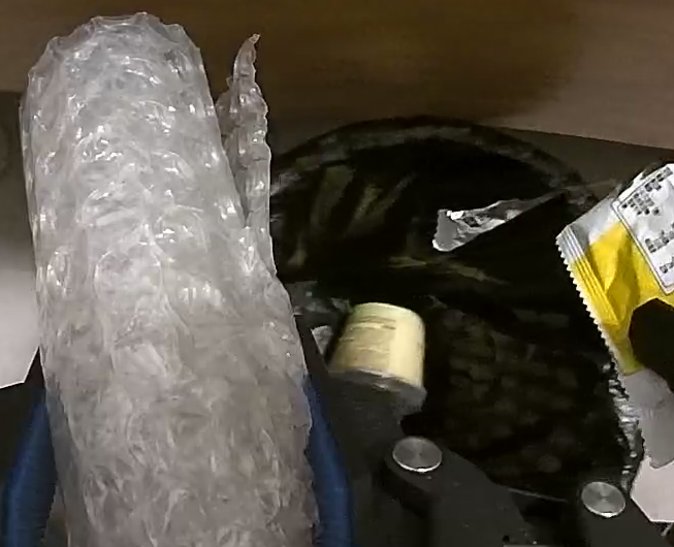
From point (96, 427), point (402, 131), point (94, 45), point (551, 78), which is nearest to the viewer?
point (96, 427)

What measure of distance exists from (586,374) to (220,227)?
0.316 meters

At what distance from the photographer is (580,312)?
36.5 cm

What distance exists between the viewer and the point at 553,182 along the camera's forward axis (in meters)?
0.331

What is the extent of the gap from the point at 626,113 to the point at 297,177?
0.183m

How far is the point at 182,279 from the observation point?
9.6cm

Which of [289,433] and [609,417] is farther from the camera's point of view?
[609,417]

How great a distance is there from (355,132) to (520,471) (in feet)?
0.795

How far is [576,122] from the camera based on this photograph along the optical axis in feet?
1.072

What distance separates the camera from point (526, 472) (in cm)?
38.4

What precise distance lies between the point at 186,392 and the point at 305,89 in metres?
0.216

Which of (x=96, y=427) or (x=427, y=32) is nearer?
(x=96, y=427)

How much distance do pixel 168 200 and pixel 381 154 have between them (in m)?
0.223

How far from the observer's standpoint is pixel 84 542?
80mm

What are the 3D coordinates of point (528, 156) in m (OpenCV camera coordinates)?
(0.105, -0.059, 0.327)

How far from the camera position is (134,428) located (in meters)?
0.081

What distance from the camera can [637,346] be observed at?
6.64 inches

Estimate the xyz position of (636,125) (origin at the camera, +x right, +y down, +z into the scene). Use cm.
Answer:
(17.7, -7.7, 33.2)

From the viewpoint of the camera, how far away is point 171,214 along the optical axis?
0.101 metres

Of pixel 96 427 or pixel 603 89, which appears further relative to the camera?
pixel 603 89

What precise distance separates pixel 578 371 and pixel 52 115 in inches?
13.48

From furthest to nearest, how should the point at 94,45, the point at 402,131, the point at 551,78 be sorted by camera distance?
the point at 402,131 → the point at 551,78 → the point at 94,45

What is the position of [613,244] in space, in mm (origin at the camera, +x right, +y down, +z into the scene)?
(89, -7, 188)
